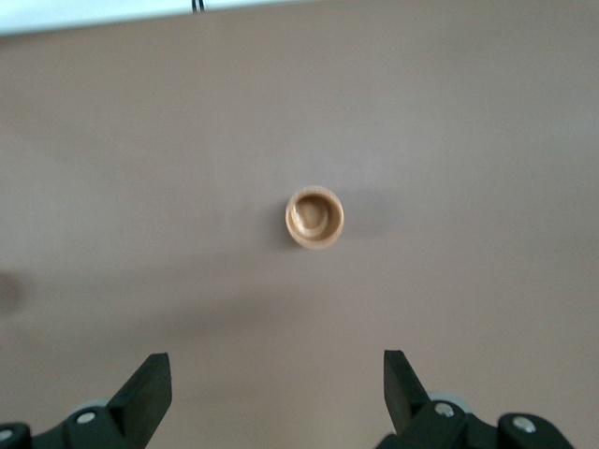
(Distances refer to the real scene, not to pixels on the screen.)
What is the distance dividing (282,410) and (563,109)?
2.398 feet

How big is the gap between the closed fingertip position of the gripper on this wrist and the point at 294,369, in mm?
524

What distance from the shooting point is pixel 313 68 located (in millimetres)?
613

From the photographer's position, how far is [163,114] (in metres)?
0.61

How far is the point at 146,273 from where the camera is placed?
63.0 centimetres

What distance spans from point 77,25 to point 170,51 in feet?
0.53

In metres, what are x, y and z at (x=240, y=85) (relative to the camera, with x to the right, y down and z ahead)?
(-0.105, -0.238, 0.612)

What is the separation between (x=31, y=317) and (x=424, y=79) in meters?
0.80

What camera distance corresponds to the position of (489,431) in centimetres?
10.1

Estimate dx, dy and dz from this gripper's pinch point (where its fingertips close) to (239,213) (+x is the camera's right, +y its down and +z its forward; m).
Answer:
(-0.098, -0.081, 0.463)

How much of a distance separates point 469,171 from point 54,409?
0.85 metres

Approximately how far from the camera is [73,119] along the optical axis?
609 mm

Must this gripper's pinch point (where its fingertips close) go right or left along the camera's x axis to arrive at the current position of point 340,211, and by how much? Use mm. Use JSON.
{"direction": "right", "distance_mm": 65}

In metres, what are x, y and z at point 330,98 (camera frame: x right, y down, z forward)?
(0.049, -0.218, 0.618)

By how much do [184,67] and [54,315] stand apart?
488 mm

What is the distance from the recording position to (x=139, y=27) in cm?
60.2

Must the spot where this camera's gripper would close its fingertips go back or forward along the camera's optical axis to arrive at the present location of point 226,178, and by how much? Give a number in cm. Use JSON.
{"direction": "forward", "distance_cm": 45.9}

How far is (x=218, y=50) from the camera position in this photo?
60.8cm

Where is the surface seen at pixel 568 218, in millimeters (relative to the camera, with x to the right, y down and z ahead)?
(477, -13, 641)

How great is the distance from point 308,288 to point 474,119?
1.359 ft

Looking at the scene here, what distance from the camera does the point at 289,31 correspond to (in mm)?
608

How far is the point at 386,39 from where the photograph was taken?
613 mm
